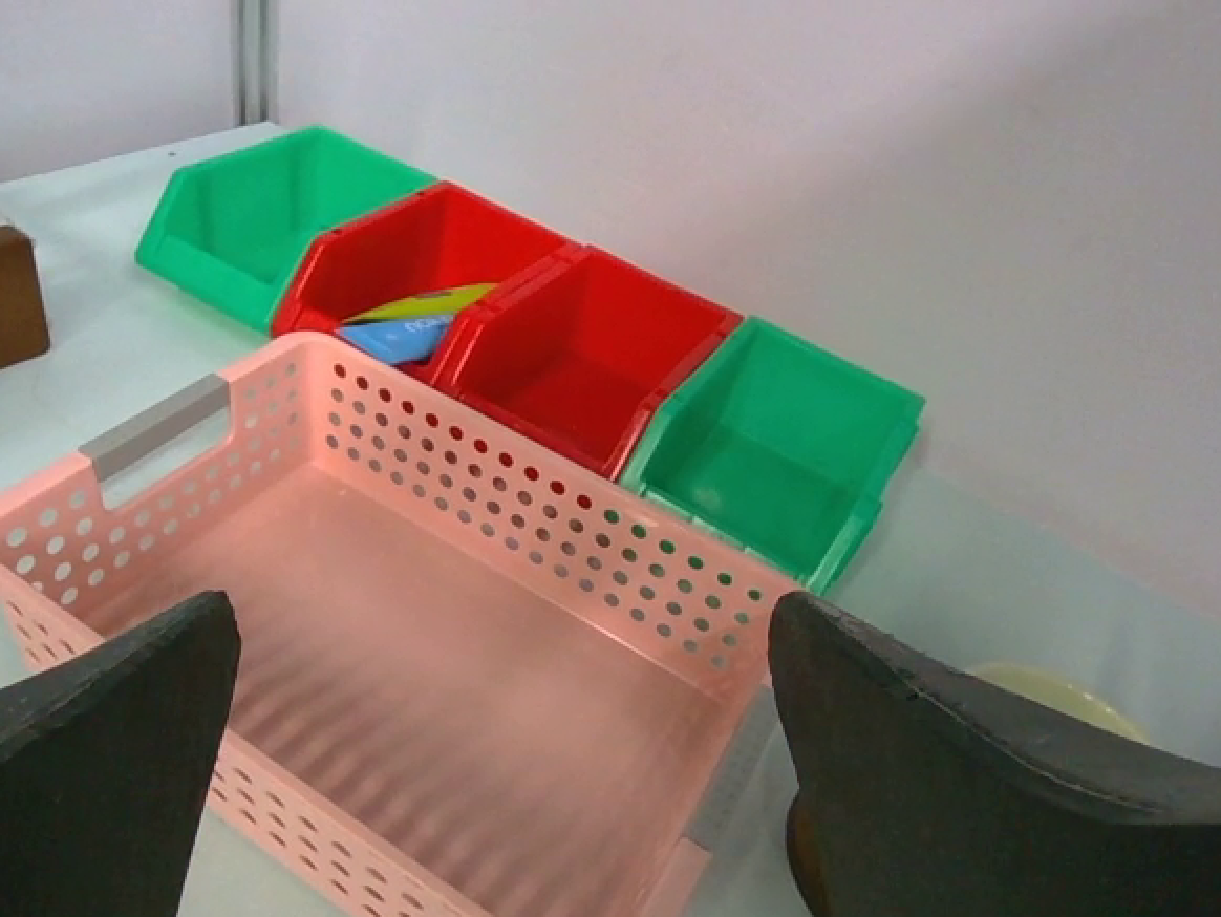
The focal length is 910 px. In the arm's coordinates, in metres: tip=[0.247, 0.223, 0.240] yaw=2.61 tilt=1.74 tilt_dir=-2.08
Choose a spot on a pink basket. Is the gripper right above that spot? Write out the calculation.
Pink basket: at (504, 718)
Spot straight below the gripper: below the image
Error right in the image ~ 0.030 m
Error up in the image ~ 0.146 m
Image right, in the arm's axes = (cos(yaw), sin(yaw)) = (cos(2.61), sin(2.61)) = (-0.862, 0.507)
Image up, in the arm's axes = (-sin(yaw), cos(yaw)) = (-0.507, -0.862)
Move = error right * image right + error up * image up = 0.030 * (-0.862, 0.507) + 0.146 * (-0.507, -0.862) = (-0.100, -0.111) m
Goal = tip + move = (0.247, 0.223) + (-0.100, -0.111) = (0.147, 0.112) m
Distance to move = sqrt((-0.100)**2 + (-0.111)**2) = 0.149 m
Lined up (within 0.02 m)? 0.149 >= 0.02, so no
